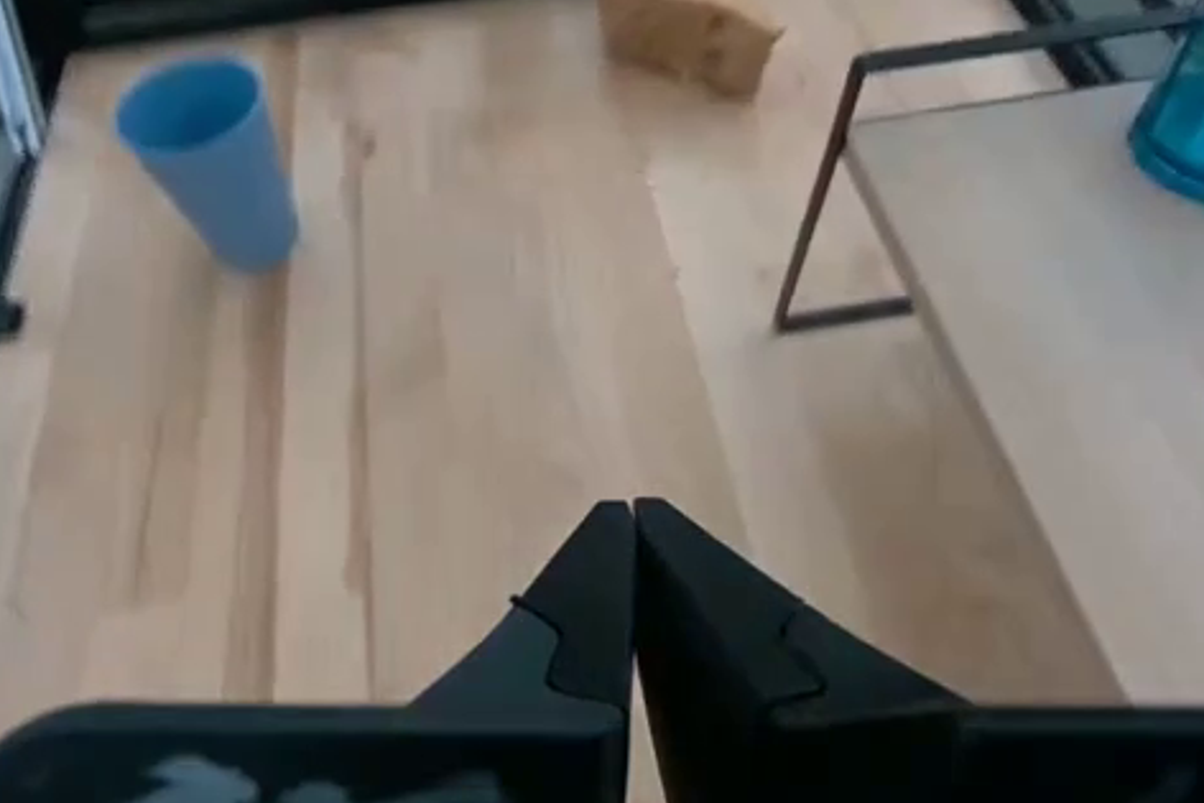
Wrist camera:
Between the blue cup near (195, 121) and the wooden mug, the one that lies farther from the camera is the wooden mug.
The blue cup near (195, 121) is roughly 6.8 centimeters across.
